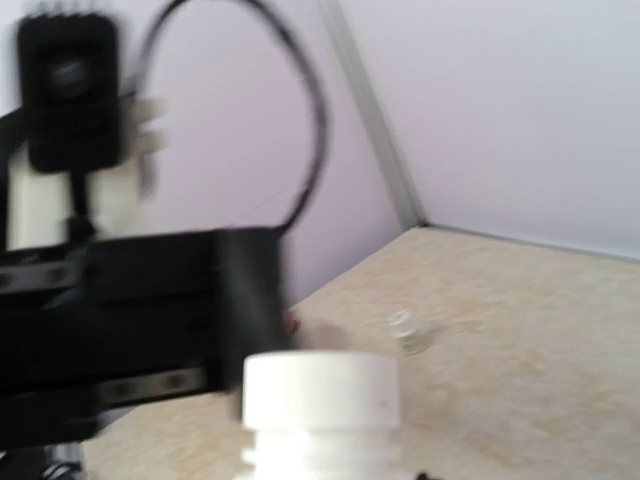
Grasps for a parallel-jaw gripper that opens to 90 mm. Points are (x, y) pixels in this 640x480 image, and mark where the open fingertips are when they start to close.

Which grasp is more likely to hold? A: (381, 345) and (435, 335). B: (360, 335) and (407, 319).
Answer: A

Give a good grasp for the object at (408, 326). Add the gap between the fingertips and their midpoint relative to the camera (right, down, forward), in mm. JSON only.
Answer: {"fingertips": [[383, 347], [434, 328]], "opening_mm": 66, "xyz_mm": [116, 121, 617]}

